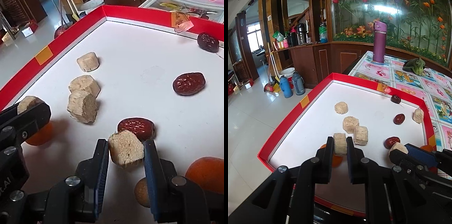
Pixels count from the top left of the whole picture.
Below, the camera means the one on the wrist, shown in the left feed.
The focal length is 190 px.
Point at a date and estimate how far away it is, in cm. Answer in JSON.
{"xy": [137, 127], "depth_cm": 13.7}
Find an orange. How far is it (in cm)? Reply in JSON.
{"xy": [211, 172], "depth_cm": 9.3}
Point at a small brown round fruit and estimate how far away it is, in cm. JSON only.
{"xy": [141, 192], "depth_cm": 10.5}
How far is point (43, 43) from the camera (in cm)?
230.0
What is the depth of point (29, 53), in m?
2.267
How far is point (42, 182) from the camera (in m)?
0.143
